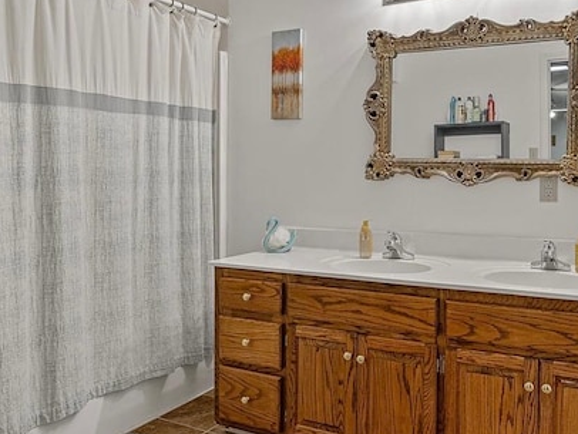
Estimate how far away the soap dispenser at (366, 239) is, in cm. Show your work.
Edge pixels: (366, 219), (366, 258)
Physical size: about 18.4 cm
Apparent size = 258 - 219 = 39 px
Focal length: about 580 px
Depth = focal length * physical size / apparent size = 580 * 18.4 / 39 = 273.6 cm
